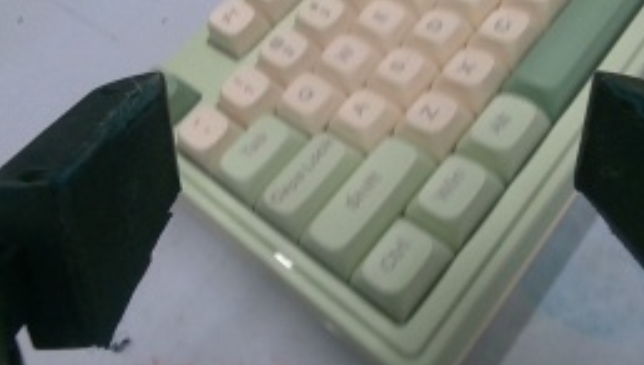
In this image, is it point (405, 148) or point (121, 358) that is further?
point (121, 358)

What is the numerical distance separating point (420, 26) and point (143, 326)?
0.133m

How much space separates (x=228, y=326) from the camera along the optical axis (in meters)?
0.174

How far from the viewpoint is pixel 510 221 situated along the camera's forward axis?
139 mm

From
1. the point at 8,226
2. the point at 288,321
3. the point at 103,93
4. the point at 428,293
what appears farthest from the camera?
the point at 288,321

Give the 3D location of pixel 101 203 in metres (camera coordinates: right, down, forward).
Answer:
(-0.031, 0.003, 0.079)

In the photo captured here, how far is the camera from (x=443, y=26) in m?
0.168

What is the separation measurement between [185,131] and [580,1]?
0.129 meters

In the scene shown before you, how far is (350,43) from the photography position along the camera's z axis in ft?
0.573

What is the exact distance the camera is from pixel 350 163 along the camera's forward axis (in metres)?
0.156

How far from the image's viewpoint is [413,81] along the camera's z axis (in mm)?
161

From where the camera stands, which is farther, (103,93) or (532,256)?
(532,256)

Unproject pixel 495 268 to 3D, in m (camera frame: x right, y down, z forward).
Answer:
(0.044, 0.022, 0.136)

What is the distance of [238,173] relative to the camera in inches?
6.36

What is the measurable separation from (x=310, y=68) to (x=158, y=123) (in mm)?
91

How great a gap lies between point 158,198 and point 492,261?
0.276ft

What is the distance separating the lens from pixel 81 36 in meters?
0.285

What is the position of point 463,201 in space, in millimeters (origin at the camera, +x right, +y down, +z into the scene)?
(36, 5, 138)

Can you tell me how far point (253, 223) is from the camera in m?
0.159

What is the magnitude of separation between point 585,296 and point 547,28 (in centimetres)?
8.0

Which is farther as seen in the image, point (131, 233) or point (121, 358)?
point (121, 358)

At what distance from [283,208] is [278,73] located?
49mm

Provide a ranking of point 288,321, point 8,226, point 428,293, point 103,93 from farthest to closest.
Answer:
1. point 288,321
2. point 428,293
3. point 103,93
4. point 8,226
